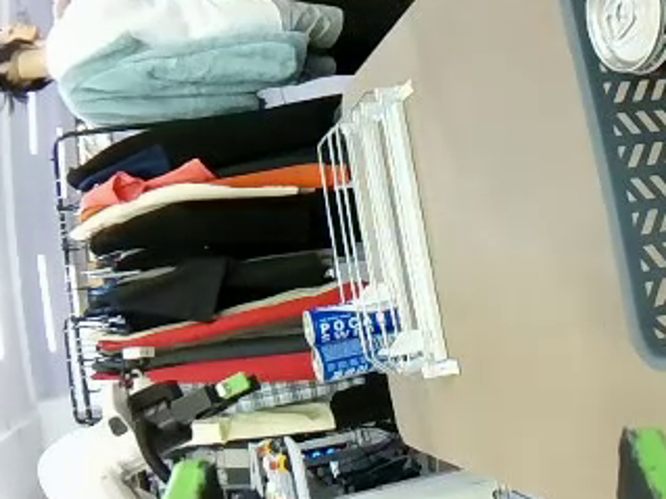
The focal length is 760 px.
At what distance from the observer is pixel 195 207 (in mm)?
1568

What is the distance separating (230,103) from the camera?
174.4 cm

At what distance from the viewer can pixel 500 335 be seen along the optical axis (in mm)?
888

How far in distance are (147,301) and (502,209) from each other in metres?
0.93

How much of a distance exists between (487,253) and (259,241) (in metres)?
0.82

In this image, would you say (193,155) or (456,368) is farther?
(193,155)

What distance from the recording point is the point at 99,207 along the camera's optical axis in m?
1.60

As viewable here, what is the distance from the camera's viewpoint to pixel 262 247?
1643mm

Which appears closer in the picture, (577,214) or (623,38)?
(623,38)

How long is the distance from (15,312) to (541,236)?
14.007 feet

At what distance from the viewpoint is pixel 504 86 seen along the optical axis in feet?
2.55

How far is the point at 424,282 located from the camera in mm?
1085

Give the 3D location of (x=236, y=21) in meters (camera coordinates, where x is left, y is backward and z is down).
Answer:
(0.226, -1.654, -0.509)

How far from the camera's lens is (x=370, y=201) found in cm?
119.0

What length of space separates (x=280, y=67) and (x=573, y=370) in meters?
1.19

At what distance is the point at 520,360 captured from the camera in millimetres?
835

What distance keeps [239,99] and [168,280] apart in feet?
1.55

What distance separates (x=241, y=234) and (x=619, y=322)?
1094mm

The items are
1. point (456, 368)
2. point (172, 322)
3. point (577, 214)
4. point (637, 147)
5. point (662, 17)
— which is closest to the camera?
point (662, 17)

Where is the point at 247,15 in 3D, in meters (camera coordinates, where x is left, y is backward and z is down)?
(0.203, -1.658, -0.526)

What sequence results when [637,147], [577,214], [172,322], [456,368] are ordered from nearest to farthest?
[637,147] → [577,214] → [456,368] → [172,322]

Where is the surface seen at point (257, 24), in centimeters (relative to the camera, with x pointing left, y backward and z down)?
(17.9, -166.5, -50.8)

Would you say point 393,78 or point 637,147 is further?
point 393,78
